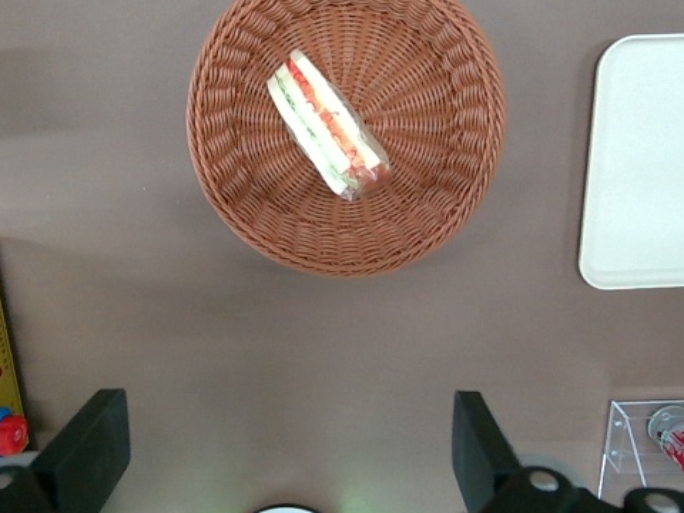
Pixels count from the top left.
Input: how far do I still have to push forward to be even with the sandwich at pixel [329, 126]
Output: 0.319 metres
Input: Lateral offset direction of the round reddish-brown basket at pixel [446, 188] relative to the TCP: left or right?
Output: right
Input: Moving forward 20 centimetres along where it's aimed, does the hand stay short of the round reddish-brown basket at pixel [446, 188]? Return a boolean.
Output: true
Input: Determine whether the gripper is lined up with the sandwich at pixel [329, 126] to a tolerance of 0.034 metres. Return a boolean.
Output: false
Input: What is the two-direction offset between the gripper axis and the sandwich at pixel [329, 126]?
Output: right: 0.009 metres; up: 0.082 metres
